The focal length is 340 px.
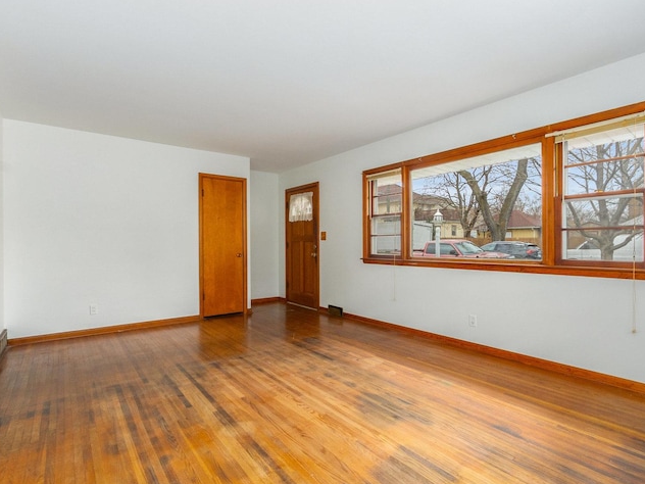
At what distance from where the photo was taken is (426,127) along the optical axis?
13.8 ft

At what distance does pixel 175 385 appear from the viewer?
2.83m

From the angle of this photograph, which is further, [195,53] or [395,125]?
[395,125]

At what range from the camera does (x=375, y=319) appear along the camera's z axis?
4872 millimetres

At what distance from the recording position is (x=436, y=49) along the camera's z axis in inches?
99.1

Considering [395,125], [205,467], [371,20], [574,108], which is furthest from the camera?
[395,125]

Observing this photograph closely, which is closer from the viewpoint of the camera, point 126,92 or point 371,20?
point 371,20

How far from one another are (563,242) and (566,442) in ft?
5.73

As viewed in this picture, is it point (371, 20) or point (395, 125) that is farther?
point (395, 125)

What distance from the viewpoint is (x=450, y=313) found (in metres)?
3.93

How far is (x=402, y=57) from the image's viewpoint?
2.62 meters

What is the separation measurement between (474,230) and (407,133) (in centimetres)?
154

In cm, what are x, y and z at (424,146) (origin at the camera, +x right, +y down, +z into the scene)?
(126, -118, 424)

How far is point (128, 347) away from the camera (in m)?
3.88

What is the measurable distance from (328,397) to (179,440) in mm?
1047

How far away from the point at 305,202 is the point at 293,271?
1335 mm

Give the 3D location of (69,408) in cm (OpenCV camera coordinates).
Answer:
(-179, 118, 245)

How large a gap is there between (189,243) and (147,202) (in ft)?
2.65

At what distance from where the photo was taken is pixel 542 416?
2286mm

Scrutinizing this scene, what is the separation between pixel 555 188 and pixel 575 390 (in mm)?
1691

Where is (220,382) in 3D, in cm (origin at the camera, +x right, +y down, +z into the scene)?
(-85, 117, 288)

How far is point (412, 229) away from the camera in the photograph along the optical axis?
449cm

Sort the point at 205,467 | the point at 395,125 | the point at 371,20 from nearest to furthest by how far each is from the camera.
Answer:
the point at 205,467 < the point at 371,20 < the point at 395,125
